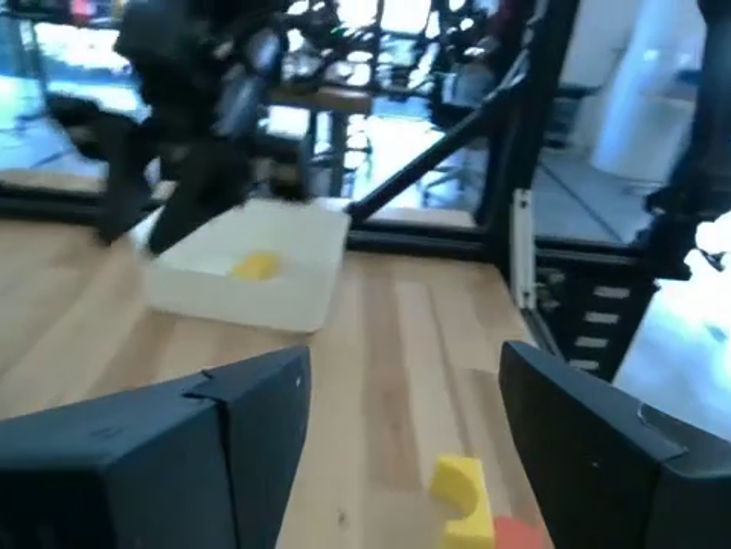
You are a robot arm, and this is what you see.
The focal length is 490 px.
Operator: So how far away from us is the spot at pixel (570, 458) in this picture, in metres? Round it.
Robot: 0.08
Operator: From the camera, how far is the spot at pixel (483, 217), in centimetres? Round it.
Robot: 69
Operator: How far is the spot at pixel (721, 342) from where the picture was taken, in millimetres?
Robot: 2326
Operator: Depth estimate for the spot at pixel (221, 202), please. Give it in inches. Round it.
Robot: 13
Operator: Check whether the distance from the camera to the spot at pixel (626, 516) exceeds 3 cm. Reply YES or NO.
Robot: YES
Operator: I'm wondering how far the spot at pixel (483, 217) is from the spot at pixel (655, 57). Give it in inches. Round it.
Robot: 147
